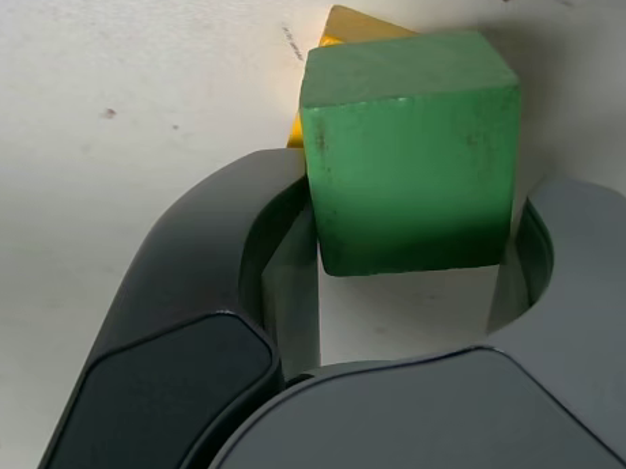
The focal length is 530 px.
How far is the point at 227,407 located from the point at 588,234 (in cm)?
6.2

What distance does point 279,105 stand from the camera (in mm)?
178

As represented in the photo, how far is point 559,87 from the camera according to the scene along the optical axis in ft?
0.545

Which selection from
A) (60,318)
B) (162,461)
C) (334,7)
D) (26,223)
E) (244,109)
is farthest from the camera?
(60,318)

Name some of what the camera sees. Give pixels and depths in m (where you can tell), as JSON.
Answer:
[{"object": "yellow cube", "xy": [340, 36]}, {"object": "green cube", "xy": [410, 147], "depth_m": 0.094}]

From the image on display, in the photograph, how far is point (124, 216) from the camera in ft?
0.686

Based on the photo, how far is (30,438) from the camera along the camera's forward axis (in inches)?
11.82

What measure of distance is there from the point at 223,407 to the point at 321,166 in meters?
0.048

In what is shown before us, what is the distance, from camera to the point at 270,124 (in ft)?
0.597

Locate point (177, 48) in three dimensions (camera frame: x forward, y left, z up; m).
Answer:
(0.170, 0.044, 0.061)

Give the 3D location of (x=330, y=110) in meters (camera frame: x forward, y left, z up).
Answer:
(0.092, -0.003, 0.021)

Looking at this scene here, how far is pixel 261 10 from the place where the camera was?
0.528 ft

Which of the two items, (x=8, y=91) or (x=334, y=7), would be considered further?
(x=8, y=91)

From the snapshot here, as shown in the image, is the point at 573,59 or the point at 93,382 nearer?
the point at 93,382

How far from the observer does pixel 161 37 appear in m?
0.168

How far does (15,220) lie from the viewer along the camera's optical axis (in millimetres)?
216

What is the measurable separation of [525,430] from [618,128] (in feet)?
0.484

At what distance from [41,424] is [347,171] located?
0.910 feet
